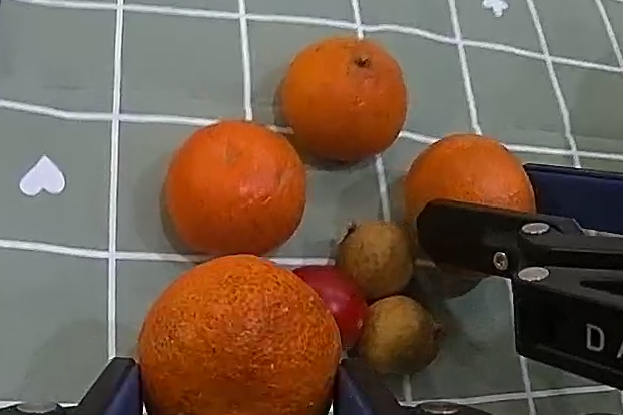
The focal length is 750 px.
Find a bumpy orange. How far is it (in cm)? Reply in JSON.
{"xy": [345, 102], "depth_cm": 24.5}
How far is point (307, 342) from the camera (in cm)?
14.4
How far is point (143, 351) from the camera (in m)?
0.149
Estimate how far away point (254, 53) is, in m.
0.281
